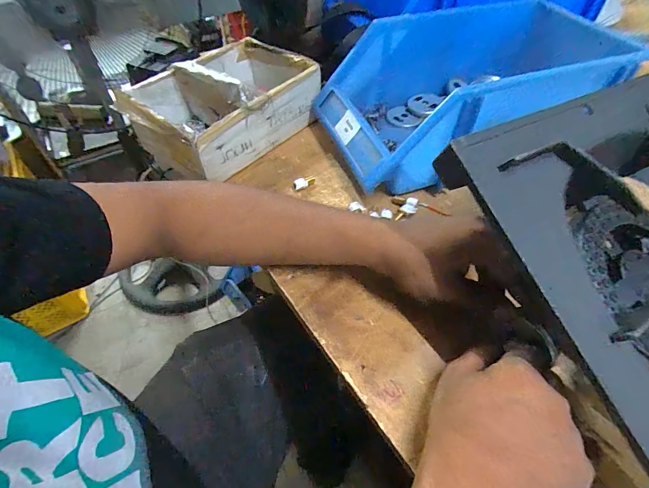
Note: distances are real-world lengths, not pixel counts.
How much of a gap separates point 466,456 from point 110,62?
3.046ft

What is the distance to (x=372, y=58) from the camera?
456mm

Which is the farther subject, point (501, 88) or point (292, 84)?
point (292, 84)

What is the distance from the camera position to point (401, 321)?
1.036 feet

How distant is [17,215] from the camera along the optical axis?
262mm

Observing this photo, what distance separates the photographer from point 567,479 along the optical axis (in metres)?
0.202

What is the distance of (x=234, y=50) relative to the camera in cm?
50.8

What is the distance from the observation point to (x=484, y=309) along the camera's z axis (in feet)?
0.931

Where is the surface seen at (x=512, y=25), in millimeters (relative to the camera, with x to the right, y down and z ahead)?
(250, -290, 463)

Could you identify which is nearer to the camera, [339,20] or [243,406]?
[243,406]

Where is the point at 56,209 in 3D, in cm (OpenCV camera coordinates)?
(-21.0, -2.7, 27.3)

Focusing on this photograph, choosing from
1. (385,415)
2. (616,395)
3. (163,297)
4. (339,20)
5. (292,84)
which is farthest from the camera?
(163,297)

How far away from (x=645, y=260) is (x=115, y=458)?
0.446 metres

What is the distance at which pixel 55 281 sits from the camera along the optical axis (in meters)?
0.285

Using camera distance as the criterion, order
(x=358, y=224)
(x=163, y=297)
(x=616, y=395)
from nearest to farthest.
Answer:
(x=616, y=395) → (x=358, y=224) → (x=163, y=297)

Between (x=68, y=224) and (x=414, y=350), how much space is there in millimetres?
304

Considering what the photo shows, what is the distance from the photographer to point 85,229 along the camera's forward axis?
28.8 cm

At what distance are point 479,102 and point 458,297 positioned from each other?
18.6cm

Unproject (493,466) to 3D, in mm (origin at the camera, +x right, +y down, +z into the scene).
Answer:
(96, 125, 197)

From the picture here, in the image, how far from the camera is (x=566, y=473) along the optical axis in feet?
0.659

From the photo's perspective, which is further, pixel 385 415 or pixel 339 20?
pixel 339 20

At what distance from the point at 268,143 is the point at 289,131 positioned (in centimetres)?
3.8

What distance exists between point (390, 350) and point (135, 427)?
224mm
